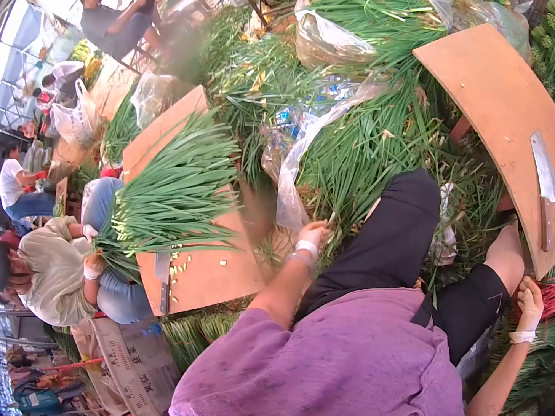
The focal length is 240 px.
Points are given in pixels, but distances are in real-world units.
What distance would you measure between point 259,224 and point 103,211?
73.2 centimetres

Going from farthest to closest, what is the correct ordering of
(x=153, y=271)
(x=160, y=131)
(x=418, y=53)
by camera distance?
(x=160, y=131) > (x=153, y=271) > (x=418, y=53)

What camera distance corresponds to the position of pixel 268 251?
3.084 ft

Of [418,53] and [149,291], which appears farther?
[149,291]

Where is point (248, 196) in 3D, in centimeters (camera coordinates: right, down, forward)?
(-11.3, -4.5, 90.2)

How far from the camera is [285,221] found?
73.5 centimetres

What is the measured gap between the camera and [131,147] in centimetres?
74.2

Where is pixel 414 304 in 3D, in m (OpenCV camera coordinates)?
(0.245, 0.180, 0.345)

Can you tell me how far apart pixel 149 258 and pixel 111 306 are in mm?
282

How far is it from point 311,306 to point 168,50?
200.6 cm

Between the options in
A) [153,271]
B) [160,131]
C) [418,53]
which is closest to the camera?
[418,53]

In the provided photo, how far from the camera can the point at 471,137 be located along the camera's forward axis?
21.57 inches

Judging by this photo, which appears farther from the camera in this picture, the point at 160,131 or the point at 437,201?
the point at 160,131

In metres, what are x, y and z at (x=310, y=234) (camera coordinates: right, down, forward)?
(0.080, 0.066, 0.569)

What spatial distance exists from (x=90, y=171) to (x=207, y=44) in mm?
1396

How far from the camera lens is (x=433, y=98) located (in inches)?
24.14

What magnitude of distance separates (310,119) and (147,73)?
2.710 feet

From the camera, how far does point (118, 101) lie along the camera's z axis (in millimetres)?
1646

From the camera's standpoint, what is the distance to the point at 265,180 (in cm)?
91.5

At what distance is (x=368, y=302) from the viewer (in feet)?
1.196

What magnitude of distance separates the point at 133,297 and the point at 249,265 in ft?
1.791

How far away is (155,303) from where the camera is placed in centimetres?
61.7
